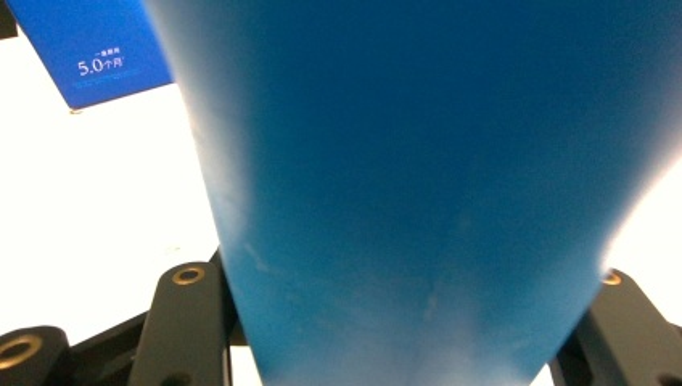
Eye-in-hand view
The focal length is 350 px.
What's the as-the-crow-flies distance from the surface at x=110, y=129 to the box seen at x=89, y=57?
6 cm
From the camera, how far is the surface at x=110, y=129?
27 cm
How far is the box seen at x=89, y=57 from me, looking through this camera?
27 cm
Length of the straight line joining the surface at x=118, y=188 and the surface at x=192, y=309?
19 cm
Need depth of the surface at x=44, y=135 from the camera.
26 cm
